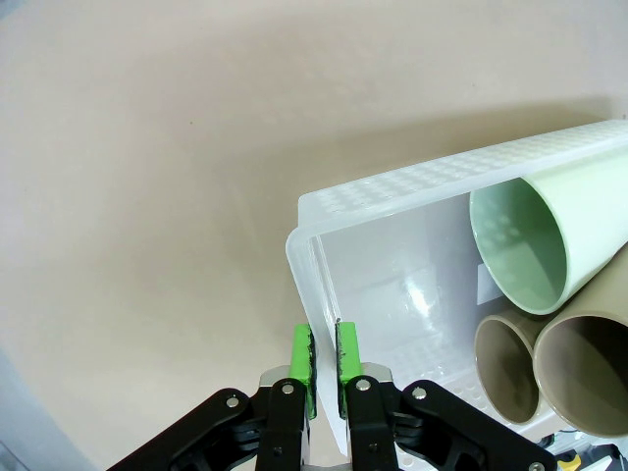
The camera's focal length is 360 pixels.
Depth estimate for the basket wall @ (392, 191), please. Give it in cm.

~14.5 centimetres

Could you estimate how far the mint green cup @ (520, 239) is from the camera? Give it in cm.

~19.9 centimetres

the depth at the spot at pixel (308, 13)? Give it in cm.

~18.4 centimetres

What's the range from the camera to the spot at pixel (434, 333)? Give it in cm.

~26.3 centimetres

i need the depth for the spot at pixel (537, 299)
Give it in cm.

~17.3 centimetres

What's the camera's distance to the spot at pixel (54, 36)? Give it in cm.

~17.6 centimetres

